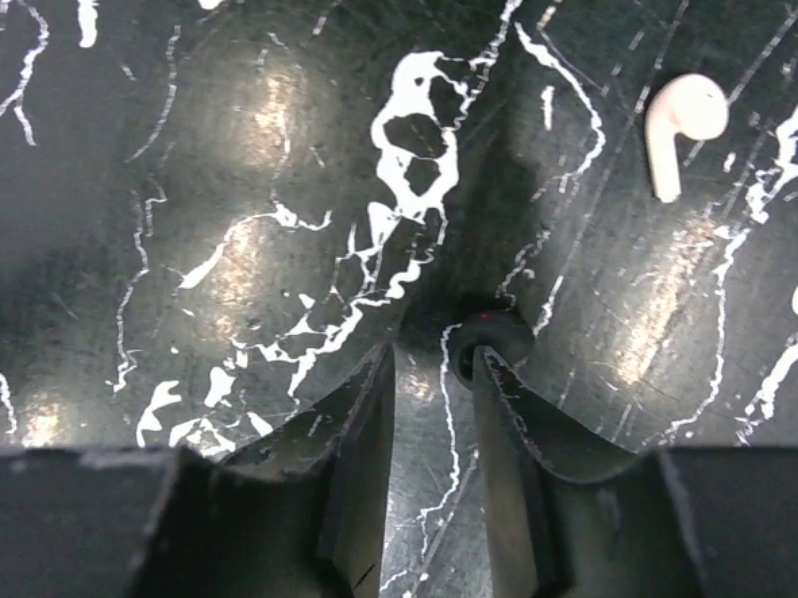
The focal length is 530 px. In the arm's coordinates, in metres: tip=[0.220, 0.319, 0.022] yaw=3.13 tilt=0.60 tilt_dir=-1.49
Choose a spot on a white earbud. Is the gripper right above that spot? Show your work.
White earbud: pixel (692, 107)
Going straight down, the gripper lands at: (434, 342)
Offset right in the image ≈ 0.063 m
Offset up in the image ≈ 0.067 m
Image right, in the arm's axes = (cos(yaw), sin(yaw)) = (cos(3.13), sin(3.13)) = (-1.000, 0.012)
Image up, in the arm's axes = (-sin(yaw), cos(yaw)) = (-0.012, -1.000)
Move = offset right × image right + offset up × image up = 0.063 × (-1.000, 0.012) + 0.067 × (-0.012, -1.000) = (-0.064, -0.066) m
Target = tip + move = (0.220, 0.319) + (-0.064, -0.066) = (0.156, 0.253) m
Length of the move = √((-0.064)² + (-0.066)²) = 0.092 m
Lined up (within 0.02 m)? 0.092 ≥ 0.02, so no
